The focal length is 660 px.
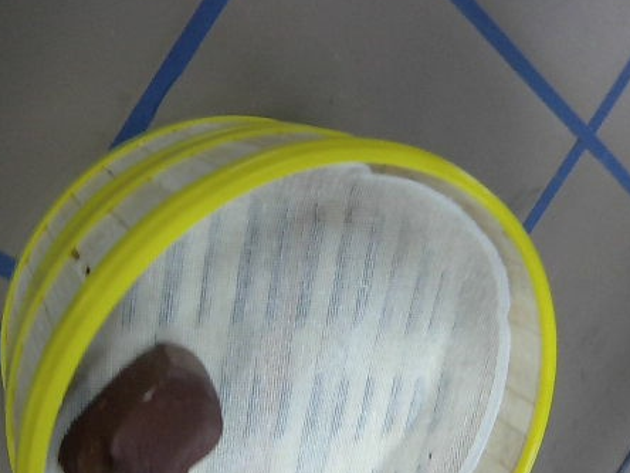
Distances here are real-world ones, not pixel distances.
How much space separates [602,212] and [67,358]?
0.383 m

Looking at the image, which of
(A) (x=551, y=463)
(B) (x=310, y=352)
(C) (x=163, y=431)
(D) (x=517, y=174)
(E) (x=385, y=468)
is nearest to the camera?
(C) (x=163, y=431)

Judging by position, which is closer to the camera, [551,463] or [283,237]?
[283,237]

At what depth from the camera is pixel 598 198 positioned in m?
0.453

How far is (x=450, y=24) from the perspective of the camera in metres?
0.368

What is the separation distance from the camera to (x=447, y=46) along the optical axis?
37.0 cm

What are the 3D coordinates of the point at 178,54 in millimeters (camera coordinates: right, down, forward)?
(-63, -83, 304)

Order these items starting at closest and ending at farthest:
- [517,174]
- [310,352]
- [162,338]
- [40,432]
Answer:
[40,432]
[162,338]
[310,352]
[517,174]

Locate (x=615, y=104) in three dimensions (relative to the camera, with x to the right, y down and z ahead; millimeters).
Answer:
(193, -84, 439)

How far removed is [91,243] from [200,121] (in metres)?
0.111

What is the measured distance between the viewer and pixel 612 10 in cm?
41.9

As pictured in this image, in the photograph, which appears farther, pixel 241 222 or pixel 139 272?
pixel 241 222

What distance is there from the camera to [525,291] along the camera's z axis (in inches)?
10.93

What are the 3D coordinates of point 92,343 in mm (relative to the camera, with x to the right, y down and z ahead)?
(-75, 36, 215)

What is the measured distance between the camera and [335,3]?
0.334 meters

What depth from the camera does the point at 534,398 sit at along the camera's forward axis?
11.54 inches

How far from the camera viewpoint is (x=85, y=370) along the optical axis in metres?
0.215

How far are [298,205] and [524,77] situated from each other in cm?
21.7

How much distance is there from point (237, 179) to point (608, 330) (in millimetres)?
385

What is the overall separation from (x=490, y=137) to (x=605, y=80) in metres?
0.094

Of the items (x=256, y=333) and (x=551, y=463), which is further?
(x=551, y=463)

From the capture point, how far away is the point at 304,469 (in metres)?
0.285

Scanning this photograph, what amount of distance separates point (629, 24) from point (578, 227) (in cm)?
13.0
